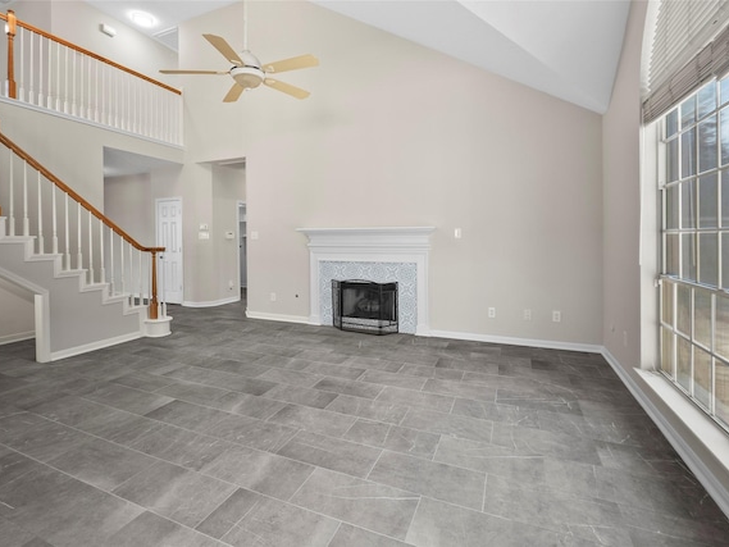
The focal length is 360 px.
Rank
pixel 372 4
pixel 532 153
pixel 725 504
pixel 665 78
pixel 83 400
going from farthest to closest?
pixel 532 153, pixel 372 4, pixel 83 400, pixel 665 78, pixel 725 504

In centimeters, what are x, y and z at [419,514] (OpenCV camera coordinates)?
(24, 106, 161)

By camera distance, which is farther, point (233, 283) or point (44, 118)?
point (233, 283)

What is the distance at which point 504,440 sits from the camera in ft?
7.36

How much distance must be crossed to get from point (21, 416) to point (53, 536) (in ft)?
5.05

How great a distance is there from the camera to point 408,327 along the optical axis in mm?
4893

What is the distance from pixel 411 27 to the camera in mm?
3588

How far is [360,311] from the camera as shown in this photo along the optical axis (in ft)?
17.2

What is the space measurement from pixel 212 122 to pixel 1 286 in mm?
3878

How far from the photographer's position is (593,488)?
1787 mm

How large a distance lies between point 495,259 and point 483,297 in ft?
1.61

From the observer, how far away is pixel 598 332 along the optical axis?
407 centimetres

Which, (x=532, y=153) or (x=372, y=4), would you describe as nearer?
(x=372, y=4)

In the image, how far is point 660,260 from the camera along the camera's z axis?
259 centimetres

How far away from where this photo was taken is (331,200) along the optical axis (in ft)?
17.5

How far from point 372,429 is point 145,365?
255cm

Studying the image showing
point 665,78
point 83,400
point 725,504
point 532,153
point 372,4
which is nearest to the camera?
point 725,504

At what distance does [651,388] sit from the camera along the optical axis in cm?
240

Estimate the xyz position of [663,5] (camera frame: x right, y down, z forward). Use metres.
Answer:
(1.86, -1.67, 2.33)

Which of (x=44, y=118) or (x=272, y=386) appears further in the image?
(x=44, y=118)

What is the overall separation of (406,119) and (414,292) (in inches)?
89.2

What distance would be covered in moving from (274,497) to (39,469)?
1323mm

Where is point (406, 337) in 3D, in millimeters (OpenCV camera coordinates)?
(536, 824, 4704)
